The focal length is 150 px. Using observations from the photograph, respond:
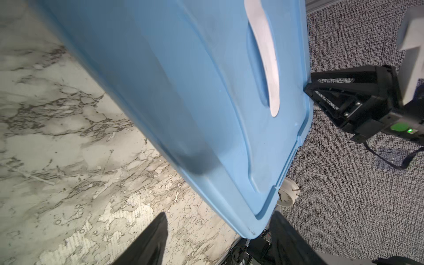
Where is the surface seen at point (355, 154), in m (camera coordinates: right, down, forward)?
(0.496, 0.062, 0.537)

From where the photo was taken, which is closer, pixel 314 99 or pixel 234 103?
pixel 234 103

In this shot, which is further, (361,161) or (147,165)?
(361,161)

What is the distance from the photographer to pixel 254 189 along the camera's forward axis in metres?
0.15

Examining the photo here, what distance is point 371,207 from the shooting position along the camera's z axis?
0.53 m

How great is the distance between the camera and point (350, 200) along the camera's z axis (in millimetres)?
567

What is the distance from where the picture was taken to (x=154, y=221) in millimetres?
80

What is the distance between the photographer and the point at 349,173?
555 millimetres

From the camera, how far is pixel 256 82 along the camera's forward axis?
12.5cm

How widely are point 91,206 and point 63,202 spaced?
30 millimetres

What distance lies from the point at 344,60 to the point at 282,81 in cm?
53.8

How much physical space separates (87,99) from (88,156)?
0.232 feet

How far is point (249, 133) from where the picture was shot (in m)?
0.13

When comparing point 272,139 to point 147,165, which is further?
point 147,165

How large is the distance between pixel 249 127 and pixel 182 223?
28.8cm

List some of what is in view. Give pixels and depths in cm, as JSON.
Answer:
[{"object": "round white alarm clock", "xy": [286, 194], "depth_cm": 52.5}]

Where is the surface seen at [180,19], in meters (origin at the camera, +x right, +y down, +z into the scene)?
(-0.018, -0.051, 0.069)

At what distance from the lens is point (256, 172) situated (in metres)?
0.15
